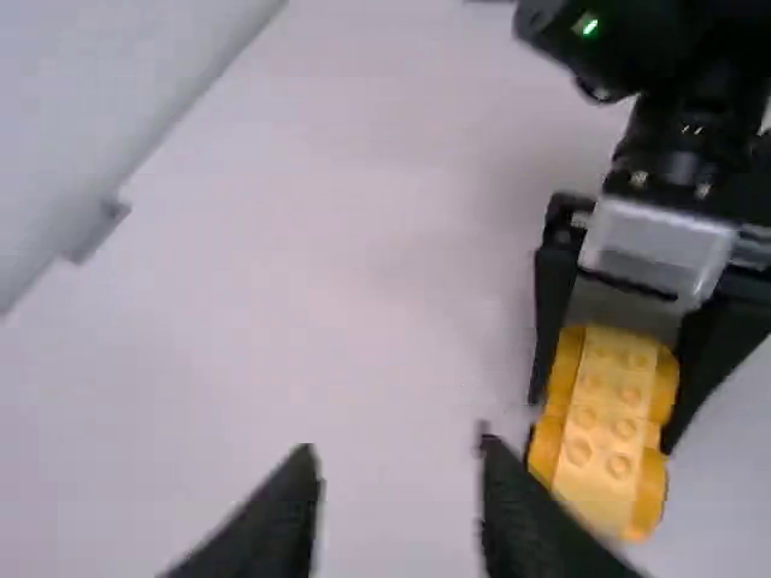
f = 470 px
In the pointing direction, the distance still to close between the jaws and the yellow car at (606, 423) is 0.087m.
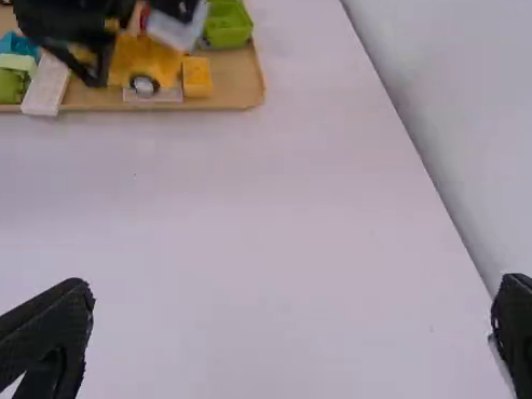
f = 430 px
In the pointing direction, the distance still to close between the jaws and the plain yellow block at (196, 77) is 0.412m.
